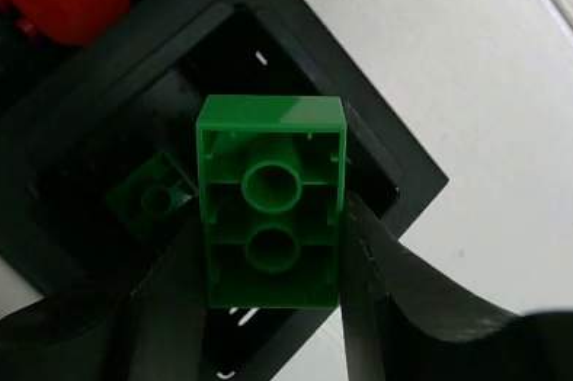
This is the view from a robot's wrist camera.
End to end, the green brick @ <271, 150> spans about 5.0cm.
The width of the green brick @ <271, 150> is 3.3cm.
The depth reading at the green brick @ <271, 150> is 13.0cm.
